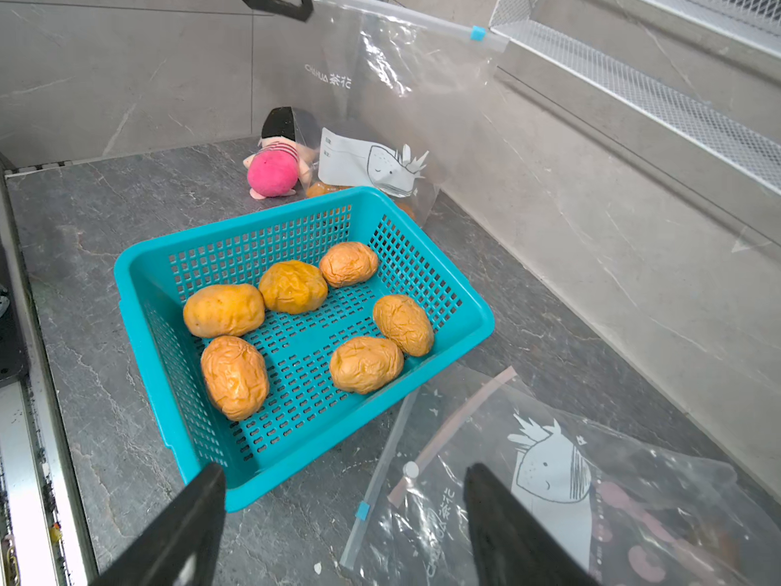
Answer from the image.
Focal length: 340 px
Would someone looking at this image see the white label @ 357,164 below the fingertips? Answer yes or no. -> No.
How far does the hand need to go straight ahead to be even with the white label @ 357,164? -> About 42.6 centimeters along the axis.
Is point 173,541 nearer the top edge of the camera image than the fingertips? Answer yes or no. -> No.
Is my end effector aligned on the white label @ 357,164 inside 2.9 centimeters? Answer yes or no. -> Yes.
